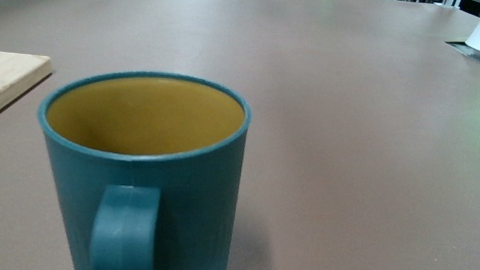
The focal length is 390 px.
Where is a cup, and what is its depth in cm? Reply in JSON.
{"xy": [146, 192], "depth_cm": 12.1}
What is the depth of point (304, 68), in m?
0.528
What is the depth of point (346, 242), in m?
0.235
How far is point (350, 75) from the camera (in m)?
0.521
